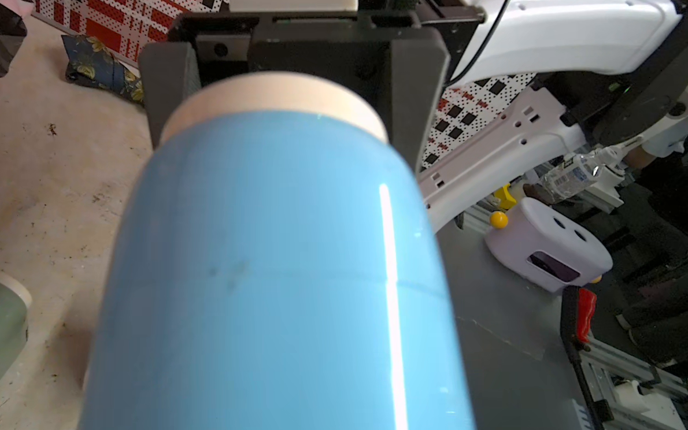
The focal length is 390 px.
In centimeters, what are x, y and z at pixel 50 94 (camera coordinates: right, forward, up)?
(-42.9, 49.1, 16.6)

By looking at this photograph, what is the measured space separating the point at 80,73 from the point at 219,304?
25.41 inches

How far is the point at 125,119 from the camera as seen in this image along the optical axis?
54.5 centimetres

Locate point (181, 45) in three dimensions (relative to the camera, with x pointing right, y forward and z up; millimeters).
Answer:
(-56, 124, 55)

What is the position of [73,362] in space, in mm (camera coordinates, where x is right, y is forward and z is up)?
(-266, 345, -137)

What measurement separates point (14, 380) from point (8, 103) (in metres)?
0.352

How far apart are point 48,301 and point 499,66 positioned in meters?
0.459

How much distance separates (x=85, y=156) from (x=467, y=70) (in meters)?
0.472

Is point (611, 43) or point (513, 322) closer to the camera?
point (611, 43)

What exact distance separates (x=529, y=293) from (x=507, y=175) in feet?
1.590

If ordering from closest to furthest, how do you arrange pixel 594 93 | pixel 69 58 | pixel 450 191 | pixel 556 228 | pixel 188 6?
pixel 594 93
pixel 450 191
pixel 69 58
pixel 188 6
pixel 556 228

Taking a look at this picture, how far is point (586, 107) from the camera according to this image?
1.324ft

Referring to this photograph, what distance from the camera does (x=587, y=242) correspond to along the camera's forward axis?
0.854m

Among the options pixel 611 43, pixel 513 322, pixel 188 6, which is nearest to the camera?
pixel 611 43

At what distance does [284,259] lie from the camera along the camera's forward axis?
4.8 centimetres

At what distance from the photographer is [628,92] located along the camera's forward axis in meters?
0.380

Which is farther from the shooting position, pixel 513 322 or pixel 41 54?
pixel 513 322

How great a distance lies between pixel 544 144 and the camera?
423mm

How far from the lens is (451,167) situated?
0.465 m

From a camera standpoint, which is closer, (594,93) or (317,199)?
(317,199)

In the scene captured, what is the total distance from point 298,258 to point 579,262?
0.896m

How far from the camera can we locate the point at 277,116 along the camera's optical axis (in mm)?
59

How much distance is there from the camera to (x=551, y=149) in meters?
0.427
